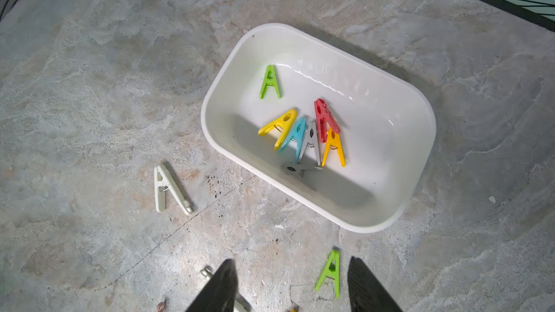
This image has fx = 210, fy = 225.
How far must I push the gripper forward so the fingertips line up with the green pin at pixel 335,257 (centimetres)? Reply in plain English.
Looks like 11.8 centimetres.
For alignment with the green pin at pixel 335,257, would you move the gripper left or right? Reply in plain English.
Right, I think.
